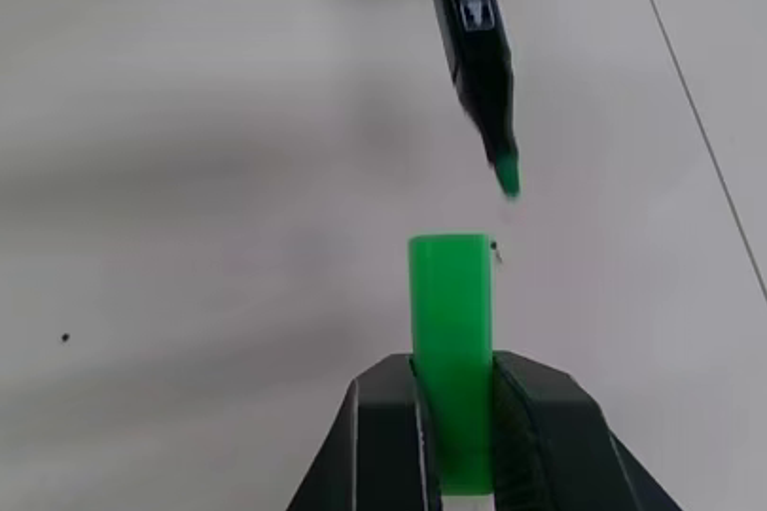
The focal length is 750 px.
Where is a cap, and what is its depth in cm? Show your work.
Location: (451, 345)
Edge pixels: (451, 235), (451, 494)
Size in pixels = 494 - 235 = 259 px
Actual size ~ 3.3 cm
Depth = focal length * actual size / size in pixels = 750 * 3.3 / 259 = 9.6 cm
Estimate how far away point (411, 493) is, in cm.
6.7
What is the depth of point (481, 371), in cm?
9.3
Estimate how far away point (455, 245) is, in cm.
9.5
